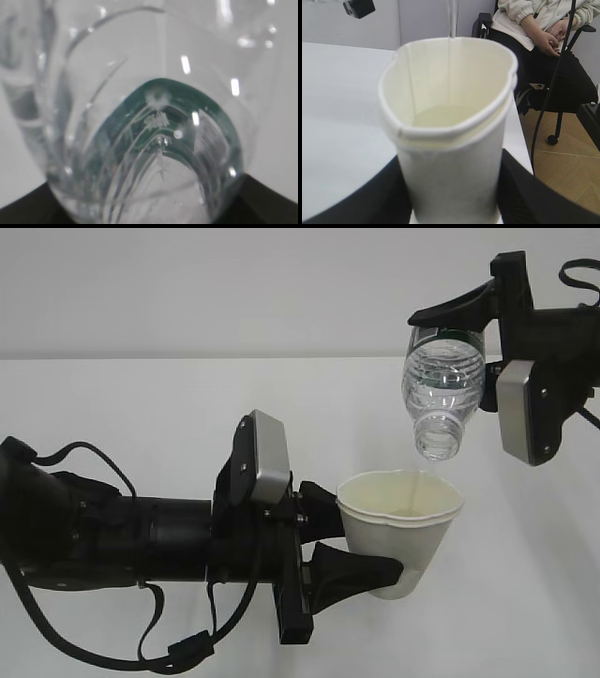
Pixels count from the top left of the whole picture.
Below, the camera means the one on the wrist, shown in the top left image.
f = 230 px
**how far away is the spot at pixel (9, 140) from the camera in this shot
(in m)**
About 0.334 metres

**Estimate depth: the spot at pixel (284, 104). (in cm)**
About 24.3 centimetres

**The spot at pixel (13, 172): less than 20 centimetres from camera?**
No

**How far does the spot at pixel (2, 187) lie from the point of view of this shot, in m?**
About 0.332 metres

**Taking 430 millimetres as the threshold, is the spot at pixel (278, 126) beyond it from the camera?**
No

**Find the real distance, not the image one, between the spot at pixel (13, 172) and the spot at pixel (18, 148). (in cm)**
About 3.5 centimetres

